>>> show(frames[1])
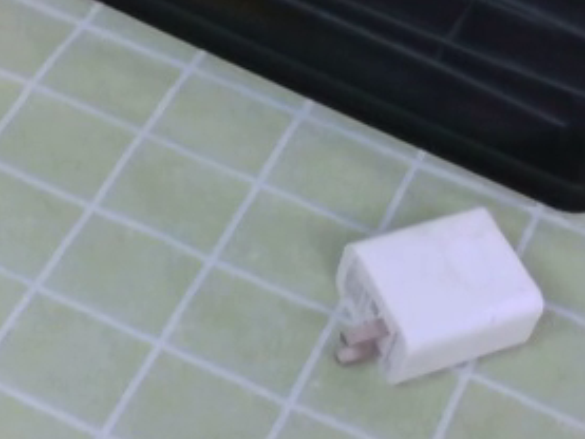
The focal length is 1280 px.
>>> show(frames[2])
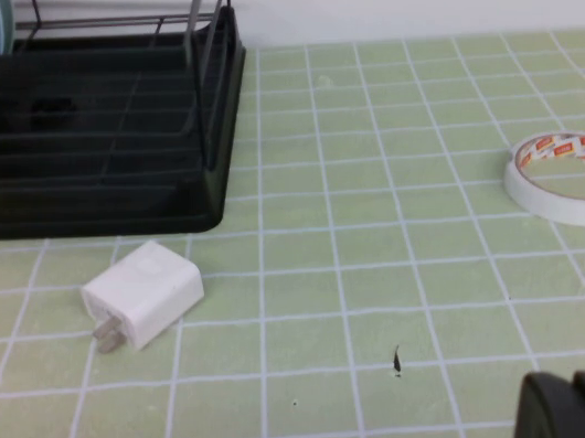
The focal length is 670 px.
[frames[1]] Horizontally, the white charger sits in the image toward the right.
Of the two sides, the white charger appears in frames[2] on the left.
